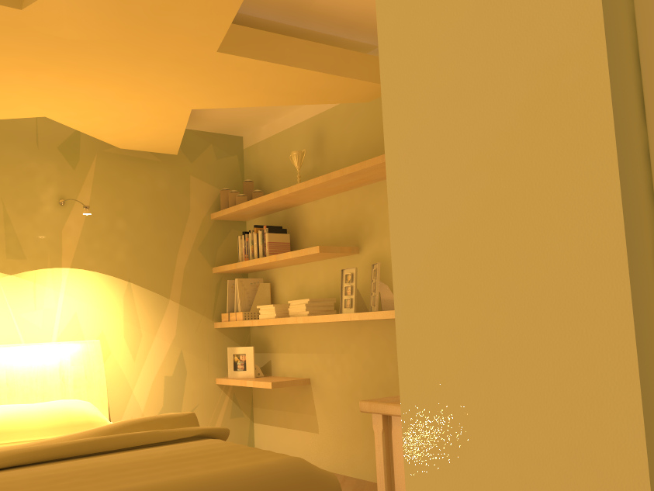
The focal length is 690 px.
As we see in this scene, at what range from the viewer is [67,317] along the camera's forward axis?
4364 millimetres

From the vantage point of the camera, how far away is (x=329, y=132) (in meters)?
4.43

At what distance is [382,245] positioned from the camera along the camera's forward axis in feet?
13.1

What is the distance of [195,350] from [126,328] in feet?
1.77

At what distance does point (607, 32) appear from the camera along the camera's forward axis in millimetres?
711

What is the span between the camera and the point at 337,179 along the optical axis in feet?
12.8

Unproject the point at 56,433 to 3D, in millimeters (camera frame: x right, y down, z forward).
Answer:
(-1399, 974, 3521)

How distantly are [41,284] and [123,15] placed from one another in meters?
2.22

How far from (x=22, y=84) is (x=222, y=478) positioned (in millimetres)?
2169

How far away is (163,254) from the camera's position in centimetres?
481

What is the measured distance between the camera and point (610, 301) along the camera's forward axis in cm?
69

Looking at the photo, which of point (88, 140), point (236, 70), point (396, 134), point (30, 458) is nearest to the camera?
point (396, 134)

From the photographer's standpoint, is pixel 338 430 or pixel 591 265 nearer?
pixel 591 265

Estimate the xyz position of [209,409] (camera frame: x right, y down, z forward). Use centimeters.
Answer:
(-83, 117, 488)

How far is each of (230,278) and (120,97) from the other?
1873 mm

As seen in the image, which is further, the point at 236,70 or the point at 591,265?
the point at 236,70

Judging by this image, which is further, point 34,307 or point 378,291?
point 34,307

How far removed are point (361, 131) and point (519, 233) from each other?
3.45 m

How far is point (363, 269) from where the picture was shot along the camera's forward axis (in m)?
4.12

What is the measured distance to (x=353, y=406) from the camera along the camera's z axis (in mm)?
4155

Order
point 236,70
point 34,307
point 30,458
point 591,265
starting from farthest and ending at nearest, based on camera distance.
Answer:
point 34,307
point 236,70
point 30,458
point 591,265

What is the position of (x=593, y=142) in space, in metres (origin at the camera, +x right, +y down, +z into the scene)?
(0.27, -0.11, 0.72)

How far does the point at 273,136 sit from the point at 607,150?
4.38 metres
